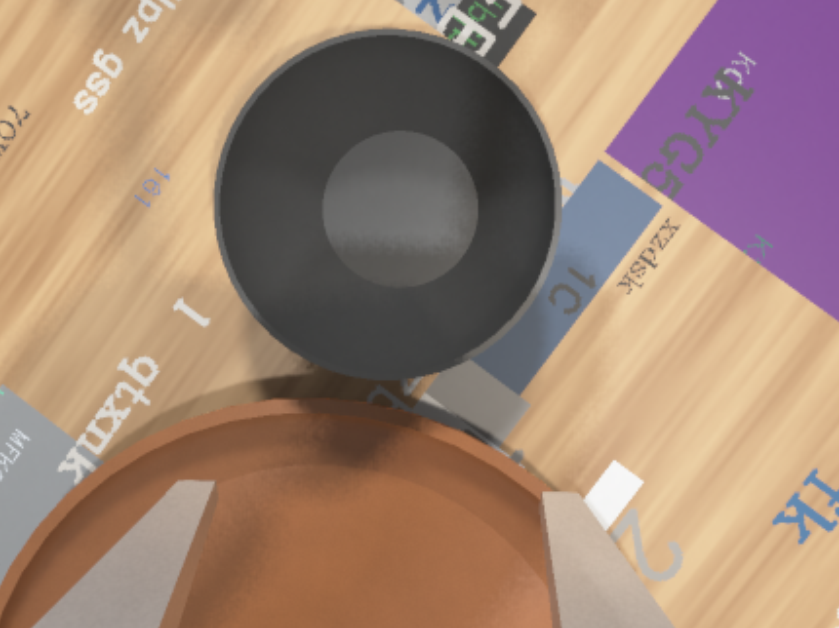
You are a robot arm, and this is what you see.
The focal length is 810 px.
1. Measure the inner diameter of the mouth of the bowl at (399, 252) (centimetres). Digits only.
10.3
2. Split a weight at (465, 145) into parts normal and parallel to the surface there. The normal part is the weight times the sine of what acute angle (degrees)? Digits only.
40
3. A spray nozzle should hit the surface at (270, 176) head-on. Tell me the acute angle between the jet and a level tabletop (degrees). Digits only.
32
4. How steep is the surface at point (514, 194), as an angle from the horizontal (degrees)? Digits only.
56
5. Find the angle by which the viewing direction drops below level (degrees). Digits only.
83
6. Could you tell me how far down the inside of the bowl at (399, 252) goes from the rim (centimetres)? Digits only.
4.1
